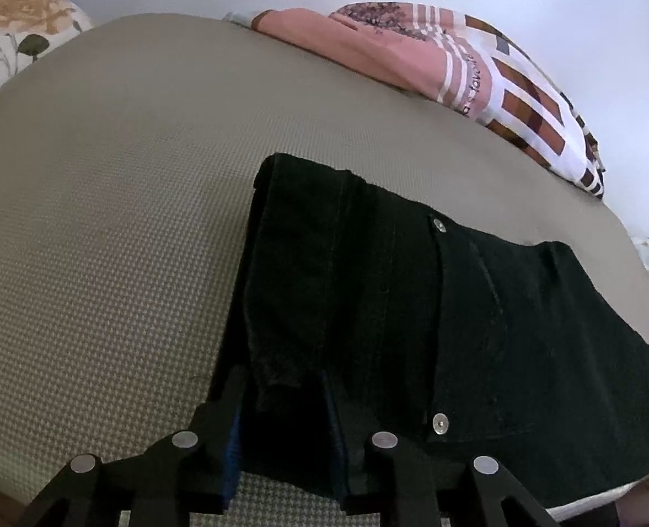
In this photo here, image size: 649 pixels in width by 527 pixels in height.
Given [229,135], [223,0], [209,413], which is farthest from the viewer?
[223,0]

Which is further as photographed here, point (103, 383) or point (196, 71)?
point (196, 71)

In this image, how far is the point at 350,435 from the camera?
8.2 centimetres

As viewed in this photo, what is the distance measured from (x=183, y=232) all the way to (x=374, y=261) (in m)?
0.105

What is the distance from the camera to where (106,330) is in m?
0.134

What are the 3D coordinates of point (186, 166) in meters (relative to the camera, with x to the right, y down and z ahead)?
(-0.091, -0.066, 0.210)

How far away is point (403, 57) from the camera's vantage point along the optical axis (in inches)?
14.97

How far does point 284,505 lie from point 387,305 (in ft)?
0.334

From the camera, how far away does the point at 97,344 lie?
12.8cm

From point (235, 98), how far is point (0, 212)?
0.220m

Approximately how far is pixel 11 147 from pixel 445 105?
49.7cm

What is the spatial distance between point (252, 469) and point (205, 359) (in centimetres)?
5.5

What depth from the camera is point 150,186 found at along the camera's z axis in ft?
0.628

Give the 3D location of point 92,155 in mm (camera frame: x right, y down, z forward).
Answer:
(-158, -79, 190)

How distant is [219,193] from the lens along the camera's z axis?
205mm

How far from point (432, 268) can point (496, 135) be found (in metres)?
0.384

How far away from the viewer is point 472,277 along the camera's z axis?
0.188 meters

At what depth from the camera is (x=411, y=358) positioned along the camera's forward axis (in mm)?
148

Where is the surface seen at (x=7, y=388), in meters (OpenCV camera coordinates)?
(-0.143, 0.055, 0.097)

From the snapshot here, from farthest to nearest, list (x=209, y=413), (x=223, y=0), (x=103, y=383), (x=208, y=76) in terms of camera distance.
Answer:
(x=223, y=0) > (x=208, y=76) > (x=103, y=383) > (x=209, y=413)

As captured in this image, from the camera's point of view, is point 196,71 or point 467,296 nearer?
point 467,296

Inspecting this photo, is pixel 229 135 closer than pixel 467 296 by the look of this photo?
No

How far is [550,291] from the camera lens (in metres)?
0.243
